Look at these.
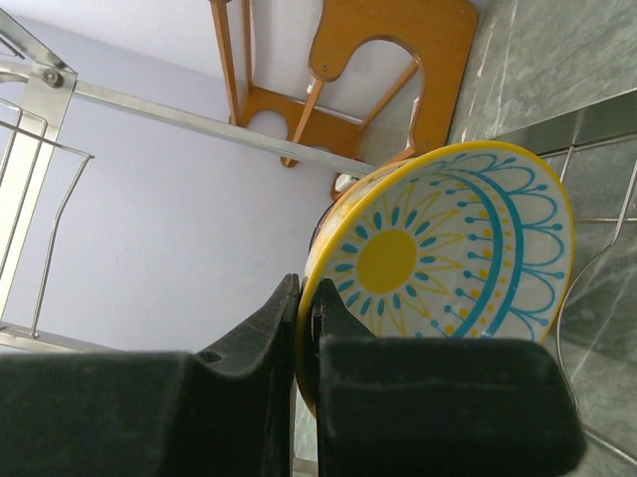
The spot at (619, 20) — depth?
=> 247 millimetres
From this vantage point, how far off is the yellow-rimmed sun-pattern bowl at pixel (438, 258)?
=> 188 millimetres
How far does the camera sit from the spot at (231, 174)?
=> 892 millimetres
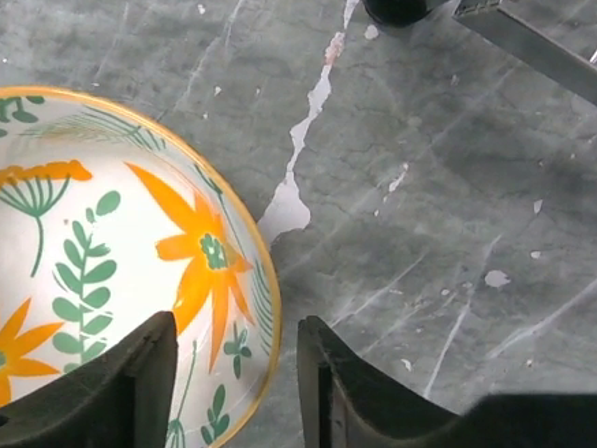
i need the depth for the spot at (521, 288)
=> 200 millimetres
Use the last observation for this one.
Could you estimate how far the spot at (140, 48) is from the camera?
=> 177 millimetres
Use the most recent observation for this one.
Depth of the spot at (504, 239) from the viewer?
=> 195 millimetres
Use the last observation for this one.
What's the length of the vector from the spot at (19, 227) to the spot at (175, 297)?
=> 59 millimetres
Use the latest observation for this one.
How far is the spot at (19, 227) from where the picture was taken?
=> 178 millimetres
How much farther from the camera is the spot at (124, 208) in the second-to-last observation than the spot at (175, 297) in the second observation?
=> 664 millimetres
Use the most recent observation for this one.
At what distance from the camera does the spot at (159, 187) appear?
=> 177 millimetres
